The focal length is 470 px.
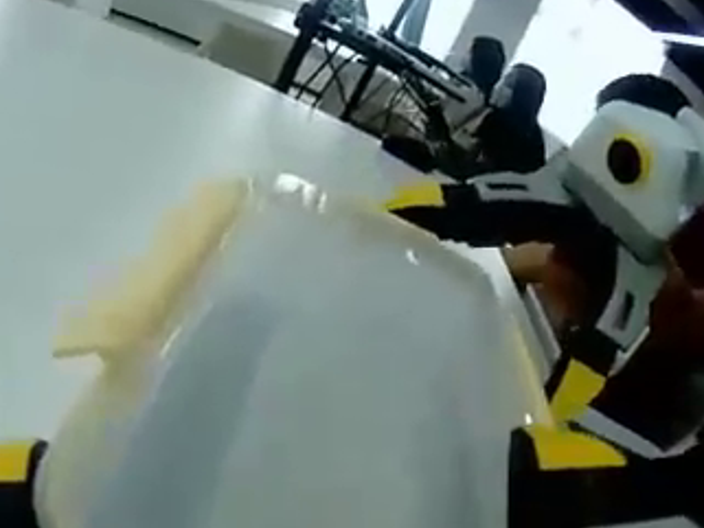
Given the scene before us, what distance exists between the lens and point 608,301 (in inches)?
8.24

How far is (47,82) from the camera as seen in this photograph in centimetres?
36.1

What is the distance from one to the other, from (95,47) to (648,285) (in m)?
0.669

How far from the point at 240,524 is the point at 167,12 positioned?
17.243 feet

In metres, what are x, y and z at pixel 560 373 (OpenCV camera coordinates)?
(0.097, 0.051, 0.193)

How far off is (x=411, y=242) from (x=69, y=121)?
29.5 cm

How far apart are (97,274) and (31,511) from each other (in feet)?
0.549

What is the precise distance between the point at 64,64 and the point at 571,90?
18.052 ft

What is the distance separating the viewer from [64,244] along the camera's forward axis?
21.5 centimetres

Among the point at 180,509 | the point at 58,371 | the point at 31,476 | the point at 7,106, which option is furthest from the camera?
the point at 7,106

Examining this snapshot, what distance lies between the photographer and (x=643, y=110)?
0.209 metres

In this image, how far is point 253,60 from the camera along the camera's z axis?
95.03 inches

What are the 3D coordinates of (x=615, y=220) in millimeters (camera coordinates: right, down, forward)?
(146, -21, 224)

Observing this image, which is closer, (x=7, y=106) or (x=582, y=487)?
(x=582, y=487)

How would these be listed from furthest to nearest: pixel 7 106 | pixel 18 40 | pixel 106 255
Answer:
pixel 18 40 → pixel 7 106 → pixel 106 255

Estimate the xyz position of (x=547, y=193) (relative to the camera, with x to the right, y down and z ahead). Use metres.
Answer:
(0.117, -0.039, 0.256)

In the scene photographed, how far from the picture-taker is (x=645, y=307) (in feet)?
0.685

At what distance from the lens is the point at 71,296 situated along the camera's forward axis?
7.52 inches

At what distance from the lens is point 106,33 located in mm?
596

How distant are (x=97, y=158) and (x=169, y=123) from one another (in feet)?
0.418

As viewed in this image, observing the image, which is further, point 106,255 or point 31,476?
point 106,255

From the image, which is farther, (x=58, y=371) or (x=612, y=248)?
(x=612, y=248)

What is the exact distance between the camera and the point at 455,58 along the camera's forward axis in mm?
4547
